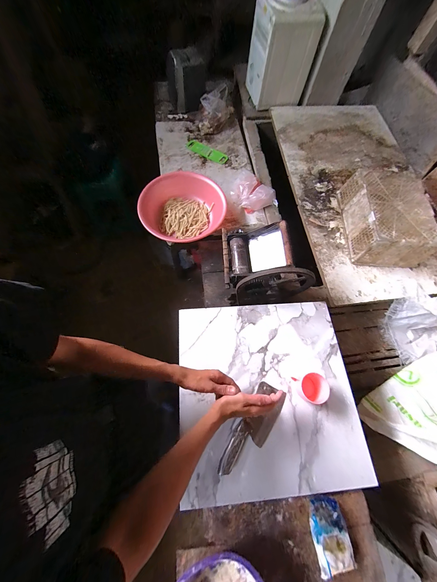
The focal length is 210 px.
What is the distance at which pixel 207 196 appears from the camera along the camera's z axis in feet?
3.833

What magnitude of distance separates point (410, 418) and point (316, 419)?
20.69 inches

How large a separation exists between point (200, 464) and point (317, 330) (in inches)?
19.89

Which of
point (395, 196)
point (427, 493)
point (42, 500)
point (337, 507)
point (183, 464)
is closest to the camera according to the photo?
point (42, 500)

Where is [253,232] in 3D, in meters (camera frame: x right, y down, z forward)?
(0.129, -0.219, 0.794)

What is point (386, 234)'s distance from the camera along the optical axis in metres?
0.902

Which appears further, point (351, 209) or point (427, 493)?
point (351, 209)

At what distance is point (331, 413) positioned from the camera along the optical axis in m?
0.597

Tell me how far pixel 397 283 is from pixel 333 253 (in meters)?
0.319

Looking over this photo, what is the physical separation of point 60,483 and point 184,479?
21.3 centimetres

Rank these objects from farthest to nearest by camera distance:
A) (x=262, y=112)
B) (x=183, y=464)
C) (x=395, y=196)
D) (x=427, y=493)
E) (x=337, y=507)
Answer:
(x=262, y=112)
(x=395, y=196)
(x=427, y=493)
(x=337, y=507)
(x=183, y=464)

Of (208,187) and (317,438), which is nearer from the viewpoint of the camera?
(317,438)

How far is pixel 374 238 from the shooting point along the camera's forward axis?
3.058 feet

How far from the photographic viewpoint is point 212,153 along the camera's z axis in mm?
1353

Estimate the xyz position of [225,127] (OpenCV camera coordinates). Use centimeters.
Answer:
(4.8, -114.0, 148.2)

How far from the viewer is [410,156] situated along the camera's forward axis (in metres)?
1.368

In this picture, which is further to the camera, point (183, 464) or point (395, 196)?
point (395, 196)

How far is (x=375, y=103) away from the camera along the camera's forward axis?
5.229 ft

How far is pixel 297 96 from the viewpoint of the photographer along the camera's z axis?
56.99 inches

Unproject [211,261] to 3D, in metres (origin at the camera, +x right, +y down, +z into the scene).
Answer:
(-0.033, -0.142, 1.023)

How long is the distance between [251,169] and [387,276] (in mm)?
947

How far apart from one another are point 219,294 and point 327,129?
142.0cm

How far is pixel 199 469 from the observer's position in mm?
533
